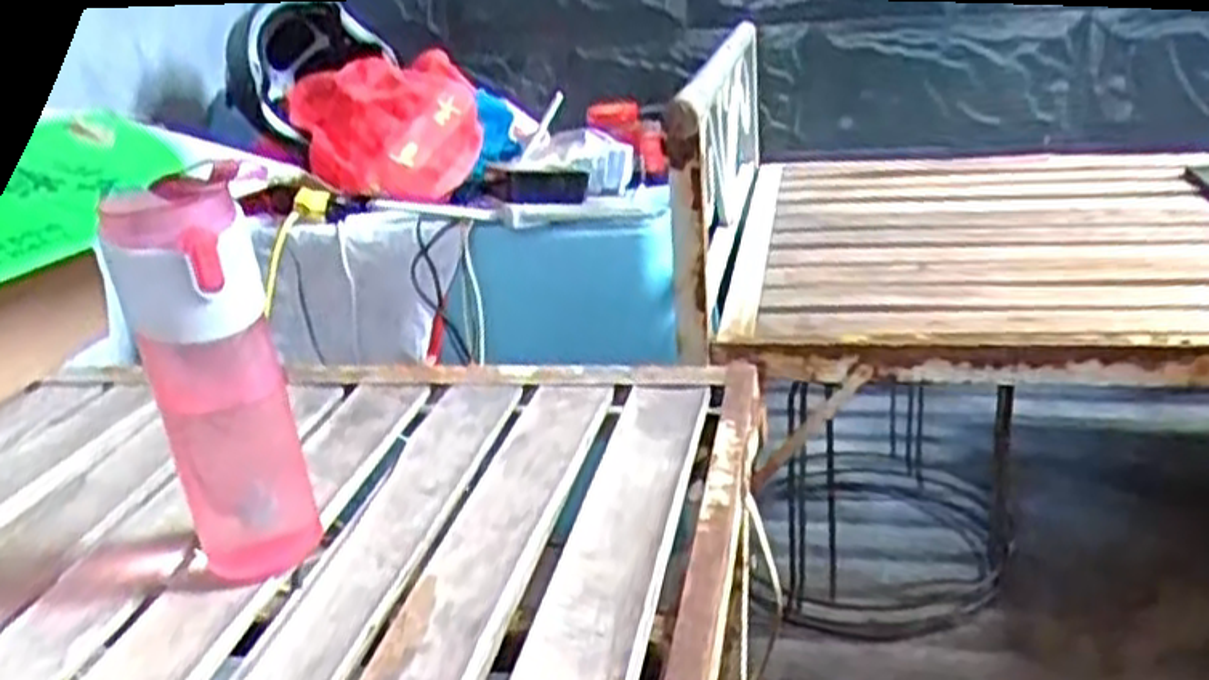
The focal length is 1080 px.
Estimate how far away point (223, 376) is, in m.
0.56
